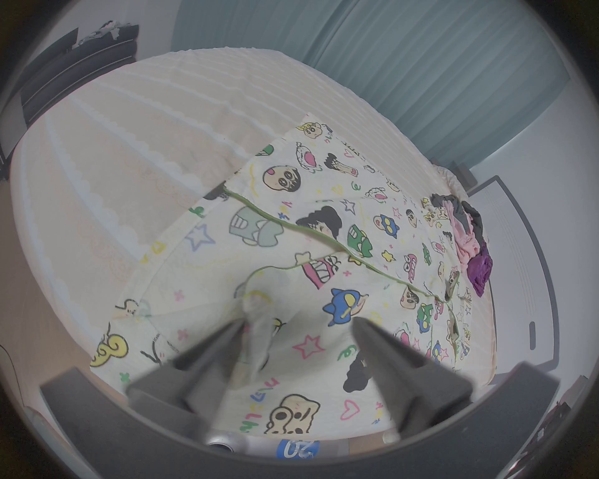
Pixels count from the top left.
- How far into the scene is pixel 260,278, counting from the camera?
- Looks like 12.4 centimetres.
- How far into the scene is pixel 284,239, counting from the camera?
- Looks like 14.9 centimetres.
- How far into the scene is pixel 272,99, counting from the camera?
- Looks like 27.8 centimetres.
- How far into the scene is pixel 184,190, counting from the camera?
- Looks like 12.8 centimetres.
